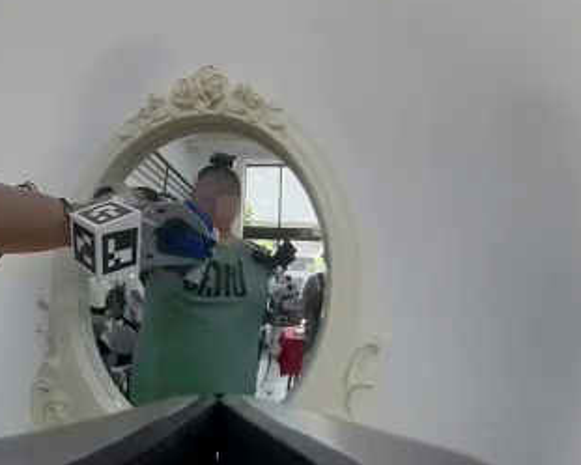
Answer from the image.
Prompt: What's the depth to the cloth at pixel 182,239? Answer in a sentence.
Response: The cloth at pixel 182,239 sits 397mm from the camera.

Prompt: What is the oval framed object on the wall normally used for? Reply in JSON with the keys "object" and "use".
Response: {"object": "mirror", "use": "seeing your own reflection"}

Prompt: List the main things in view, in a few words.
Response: Mirror, white wall, person's arm, marker cube, reflected person, gripper

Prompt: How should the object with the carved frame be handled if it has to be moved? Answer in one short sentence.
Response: Hold it firmly by the frame with both hands and avoid knocking the carvings or the glass.

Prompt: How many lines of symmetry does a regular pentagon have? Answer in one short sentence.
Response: A regular pentagon has five lines of symmetry.

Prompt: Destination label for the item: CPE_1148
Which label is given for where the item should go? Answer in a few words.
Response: CPE_1148

